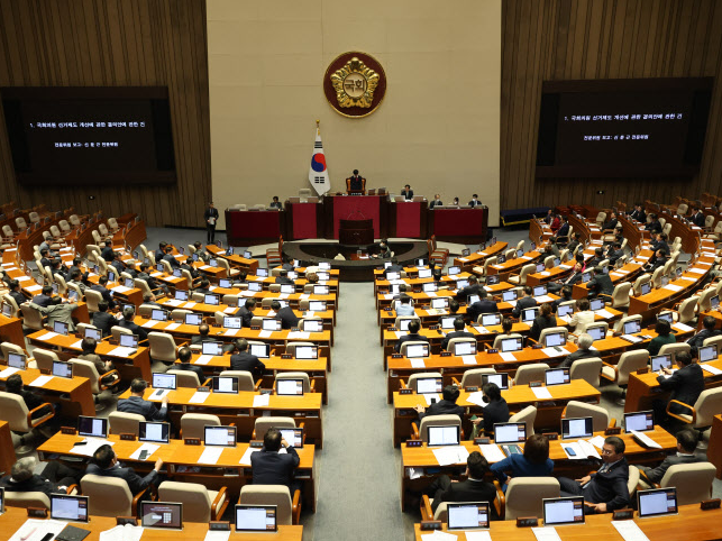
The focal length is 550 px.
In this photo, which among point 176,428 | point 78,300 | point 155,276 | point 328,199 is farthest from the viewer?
point 328,199

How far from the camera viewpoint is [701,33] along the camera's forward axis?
20453mm

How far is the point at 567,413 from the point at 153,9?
807 inches

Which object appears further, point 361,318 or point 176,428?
point 361,318

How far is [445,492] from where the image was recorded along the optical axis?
16.8ft

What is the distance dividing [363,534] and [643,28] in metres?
21.4

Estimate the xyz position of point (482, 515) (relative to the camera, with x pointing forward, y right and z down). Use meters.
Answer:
(4.59, 1.00, 2.03)

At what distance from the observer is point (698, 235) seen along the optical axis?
1569 cm

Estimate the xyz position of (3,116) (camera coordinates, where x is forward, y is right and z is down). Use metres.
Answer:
(21.11, -13.74, -5.94)

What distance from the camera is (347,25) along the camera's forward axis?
19691mm

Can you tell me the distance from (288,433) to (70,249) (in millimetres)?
13284

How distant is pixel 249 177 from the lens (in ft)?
69.2

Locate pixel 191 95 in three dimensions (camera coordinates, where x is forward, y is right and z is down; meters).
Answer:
(20.96, -6.45, -6.64)

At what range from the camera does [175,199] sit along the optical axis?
72.4ft

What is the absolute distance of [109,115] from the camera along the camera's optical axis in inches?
817

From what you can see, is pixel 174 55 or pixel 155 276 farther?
pixel 174 55

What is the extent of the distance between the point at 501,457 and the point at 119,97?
20.1 m

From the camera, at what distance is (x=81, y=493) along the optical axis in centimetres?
515

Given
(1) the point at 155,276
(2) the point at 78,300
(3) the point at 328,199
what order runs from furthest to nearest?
(3) the point at 328,199, (1) the point at 155,276, (2) the point at 78,300

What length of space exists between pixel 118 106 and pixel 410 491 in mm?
19548

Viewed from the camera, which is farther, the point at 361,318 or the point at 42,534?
the point at 361,318

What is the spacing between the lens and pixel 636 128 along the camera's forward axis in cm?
2081

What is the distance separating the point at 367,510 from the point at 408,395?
154 centimetres
